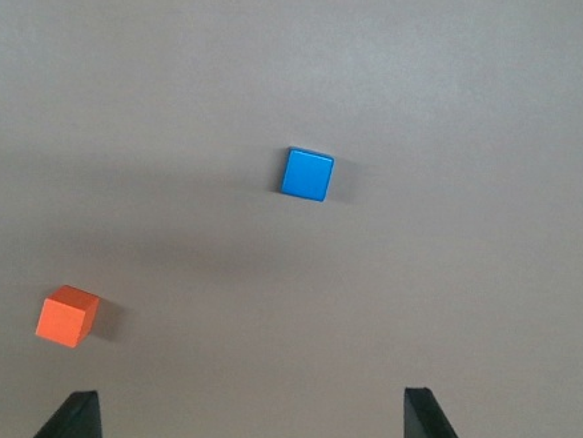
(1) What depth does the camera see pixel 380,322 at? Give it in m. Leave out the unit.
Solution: 0.654
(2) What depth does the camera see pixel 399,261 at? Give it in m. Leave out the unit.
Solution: 0.637
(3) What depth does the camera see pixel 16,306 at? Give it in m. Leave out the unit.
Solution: 0.656
